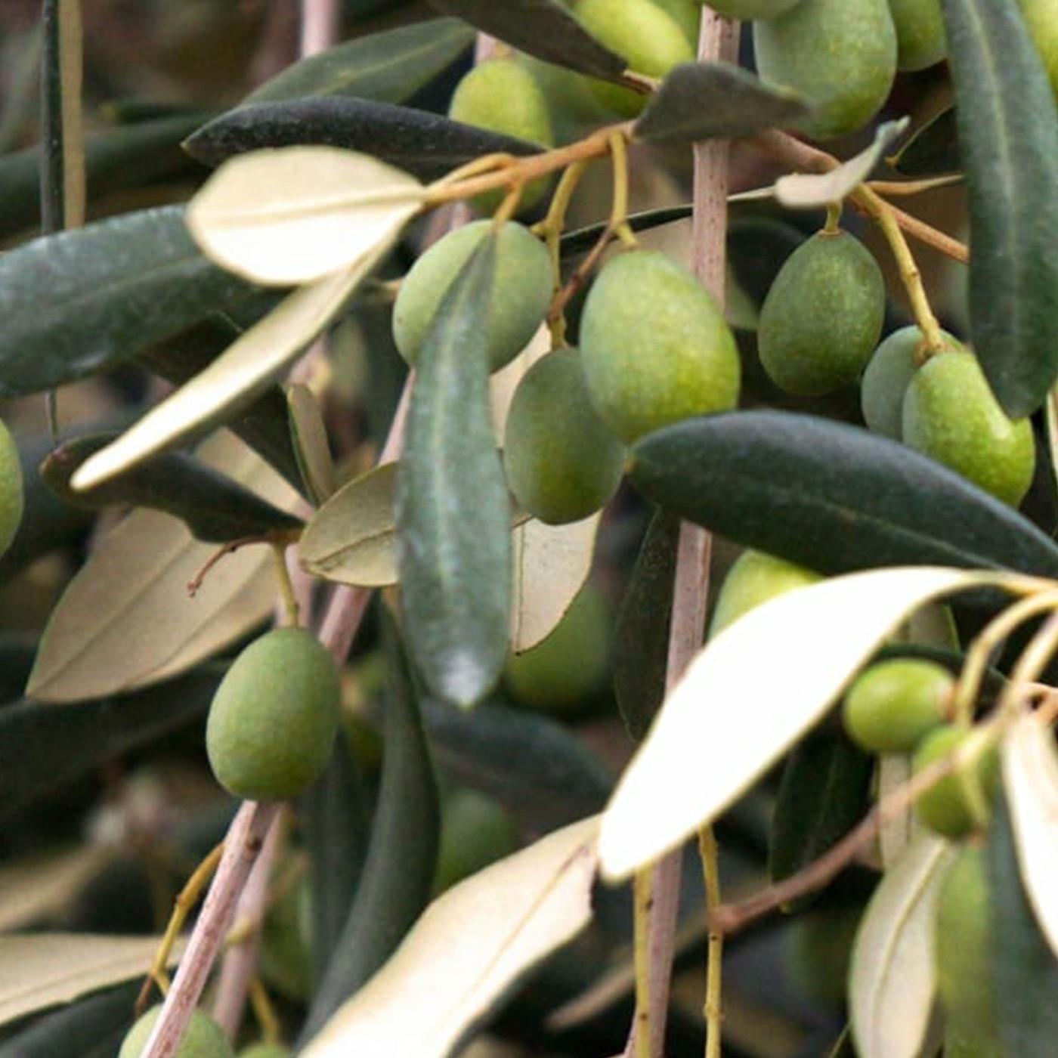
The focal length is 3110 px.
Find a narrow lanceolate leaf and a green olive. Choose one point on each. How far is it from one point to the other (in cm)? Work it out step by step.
Narrow lanceolate leaf: pixel (454, 502), depth ~ 33.3 cm
Green olive: pixel (655, 345), depth ~ 33.8 cm
Offset across the image ~ 2.8 cm
Depth offset = 33.8 - 33.3 = 0.5 cm
Distance = sqrt(offset across the image**2 + depth offset**2) = sqrt(2.8**2 + 0.5**2) = 2.8 cm
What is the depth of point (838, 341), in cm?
37.8
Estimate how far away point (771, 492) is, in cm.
34.1
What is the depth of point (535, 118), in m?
0.42
